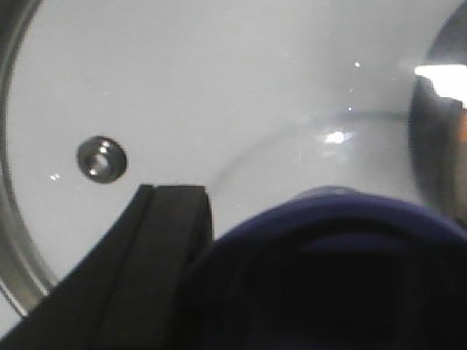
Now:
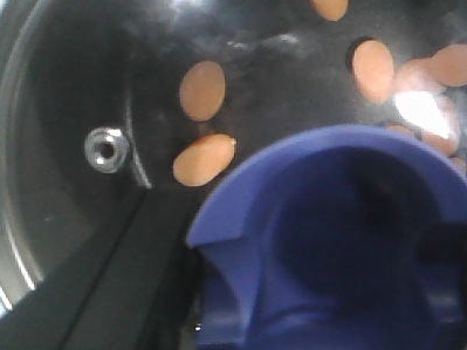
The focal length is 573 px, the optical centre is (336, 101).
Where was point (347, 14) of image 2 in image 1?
out of view
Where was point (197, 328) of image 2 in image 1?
on the gripper
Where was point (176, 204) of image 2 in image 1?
on the gripper
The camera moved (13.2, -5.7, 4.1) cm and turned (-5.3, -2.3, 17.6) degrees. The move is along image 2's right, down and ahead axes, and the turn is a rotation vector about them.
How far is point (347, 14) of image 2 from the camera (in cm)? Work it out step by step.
In image 1: out of view, so can't triangulate
Estimated depth ≈ 23.3 cm
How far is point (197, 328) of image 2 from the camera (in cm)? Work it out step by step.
In image 1: it moves with the camera, so can't triangulate
Estimated depth ≈ 9.9 cm
